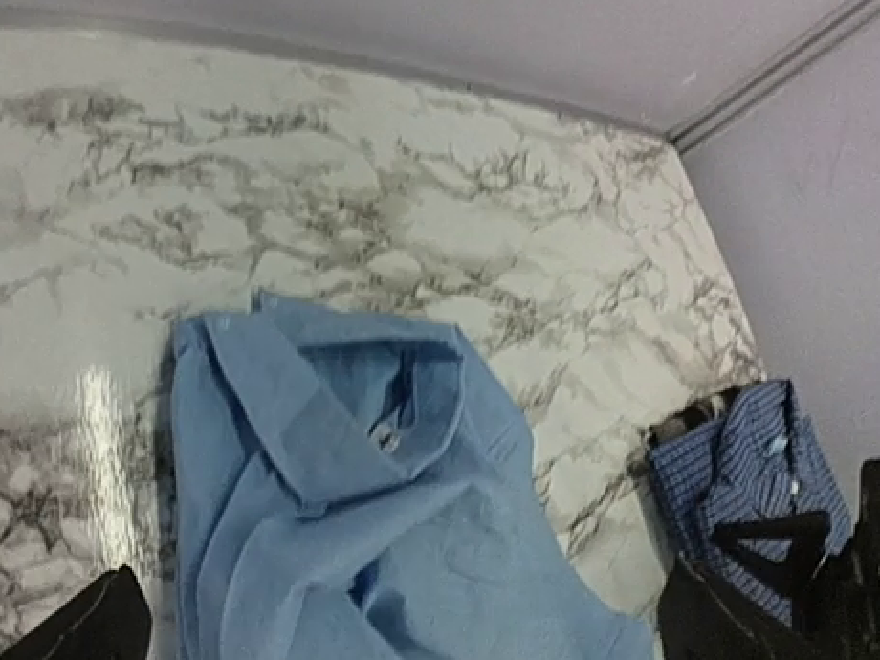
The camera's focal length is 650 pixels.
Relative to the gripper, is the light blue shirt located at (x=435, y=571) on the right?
yes
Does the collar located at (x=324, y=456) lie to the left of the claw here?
yes
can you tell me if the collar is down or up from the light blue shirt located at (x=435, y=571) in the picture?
up
